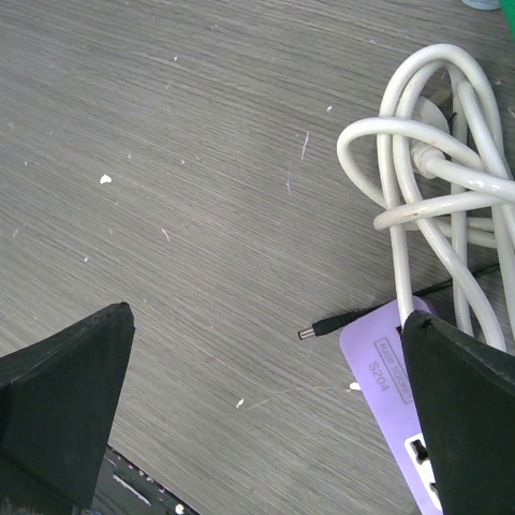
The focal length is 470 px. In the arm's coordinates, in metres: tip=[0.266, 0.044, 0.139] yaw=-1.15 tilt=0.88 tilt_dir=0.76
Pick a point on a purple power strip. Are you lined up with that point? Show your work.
Purple power strip: pixel (369, 337)
Where the gripper would land if lowered vertically: (353, 281)
Error right in the picture ≈ 0.017 m
Error up in the picture ≈ -0.024 m
Picture right, in the arm's axes = (cos(yaw), sin(yaw)) = (cos(-1.15), sin(-1.15)) = (0.408, -0.913)
Picture up, in the arm's axes = (-sin(yaw), cos(yaw)) = (0.913, 0.408)
Move = error right × picture right + error up × picture up = 0.017 × (0.408, -0.913) + (-0.024) × (0.913, 0.408) = (-0.015, -0.025) m
Target = tip + move = (0.266, 0.044) + (-0.015, -0.025) = (0.251, 0.019) m
Distance to move = √((-0.015)² + (-0.025)²) = 0.029 m
Lined up (within 0.02 m)? 0.029 ≥ 0.02, so no
